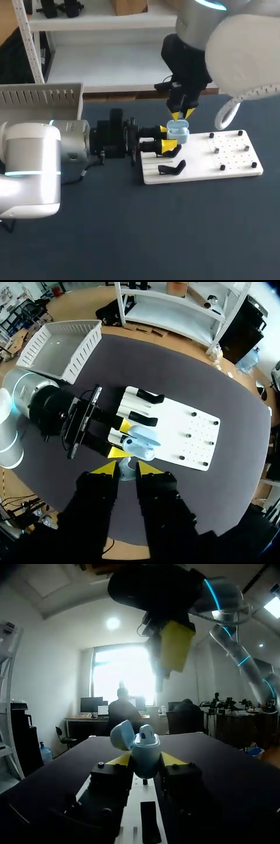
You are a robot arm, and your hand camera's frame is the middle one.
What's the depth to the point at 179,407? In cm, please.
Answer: 32.4 cm
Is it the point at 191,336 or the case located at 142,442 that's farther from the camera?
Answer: the point at 191,336
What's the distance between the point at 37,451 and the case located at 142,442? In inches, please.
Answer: 14.7 in
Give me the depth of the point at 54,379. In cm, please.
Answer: 33.5 cm
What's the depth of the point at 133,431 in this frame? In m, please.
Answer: 0.158 m
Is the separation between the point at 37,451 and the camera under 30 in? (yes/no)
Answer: yes
